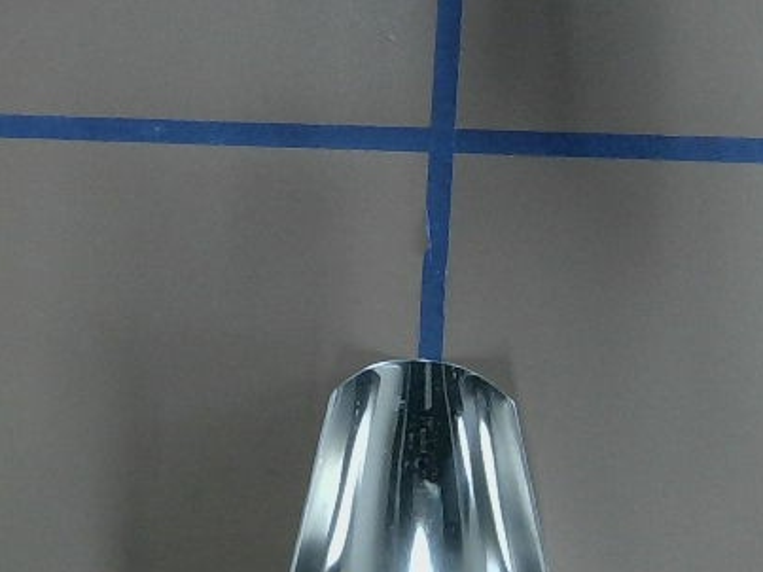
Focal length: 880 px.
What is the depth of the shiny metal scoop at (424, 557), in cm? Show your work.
Actual size: about 9.4 cm
Endpoints: (294, 557), (544, 557)
Size in pixels = 544 - 294 = 250 px
Distance from the camera = focal length * actual size / size in pixels = 880 * 9.4 / 250 = 33.1 cm
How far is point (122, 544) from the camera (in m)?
0.365
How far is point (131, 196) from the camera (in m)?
0.369
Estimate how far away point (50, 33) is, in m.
0.374
